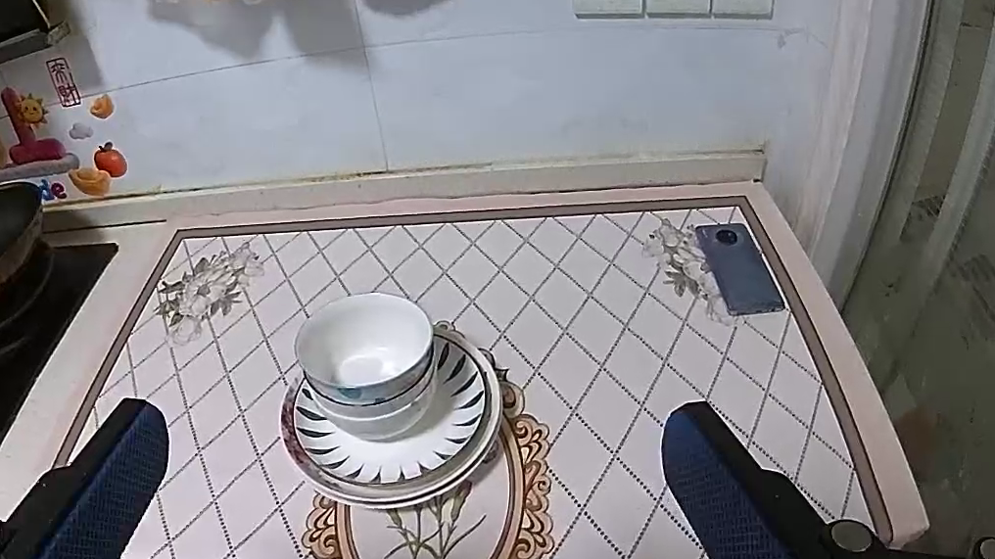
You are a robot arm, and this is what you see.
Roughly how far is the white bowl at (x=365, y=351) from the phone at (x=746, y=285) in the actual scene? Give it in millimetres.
Approx. 436 millimetres.
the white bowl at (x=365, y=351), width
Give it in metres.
Approx. 0.114 metres.
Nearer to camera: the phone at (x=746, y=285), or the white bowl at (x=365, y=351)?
The white bowl.
